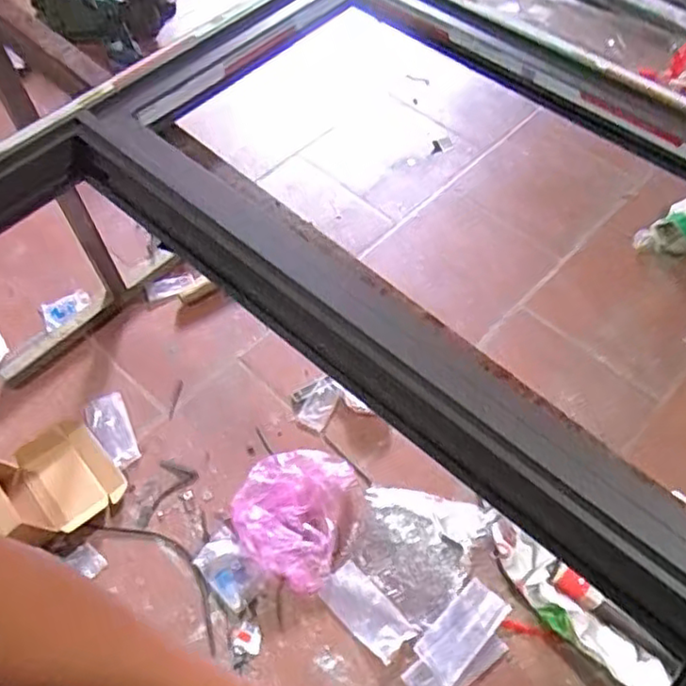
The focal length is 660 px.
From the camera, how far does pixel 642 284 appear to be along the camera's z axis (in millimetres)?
1733

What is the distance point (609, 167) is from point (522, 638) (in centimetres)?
127.9

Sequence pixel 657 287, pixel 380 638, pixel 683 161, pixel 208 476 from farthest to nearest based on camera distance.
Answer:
pixel 657 287 → pixel 208 476 → pixel 380 638 → pixel 683 161

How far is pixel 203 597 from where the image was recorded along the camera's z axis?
1292 millimetres

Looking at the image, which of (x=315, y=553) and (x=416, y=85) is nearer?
(x=315, y=553)

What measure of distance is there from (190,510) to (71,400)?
0.39 m

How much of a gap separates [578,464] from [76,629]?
14.75 inches

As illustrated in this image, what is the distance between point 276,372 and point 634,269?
39.35 inches

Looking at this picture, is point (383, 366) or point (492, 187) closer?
point (383, 366)

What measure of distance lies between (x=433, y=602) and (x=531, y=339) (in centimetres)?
68.6

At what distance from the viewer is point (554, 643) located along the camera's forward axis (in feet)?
4.11

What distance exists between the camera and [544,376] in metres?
1.59

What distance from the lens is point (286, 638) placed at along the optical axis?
1259mm

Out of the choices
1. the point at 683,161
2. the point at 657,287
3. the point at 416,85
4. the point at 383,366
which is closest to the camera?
the point at 383,366

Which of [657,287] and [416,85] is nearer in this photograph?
[657,287]

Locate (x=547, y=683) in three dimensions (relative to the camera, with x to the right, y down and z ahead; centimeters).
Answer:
(37.5, 62.6, 120.6)

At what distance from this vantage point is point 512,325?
1646 millimetres

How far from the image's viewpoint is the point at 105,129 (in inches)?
27.29

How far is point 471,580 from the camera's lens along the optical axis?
129.7 centimetres

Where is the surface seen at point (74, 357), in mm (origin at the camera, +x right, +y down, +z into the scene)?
(-637, 35, 1559)

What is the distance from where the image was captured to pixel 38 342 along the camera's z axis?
154.9 centimetres

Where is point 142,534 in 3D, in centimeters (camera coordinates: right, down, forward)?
(-41.1, 39.3, 134.7)

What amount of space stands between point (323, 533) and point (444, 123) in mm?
1363
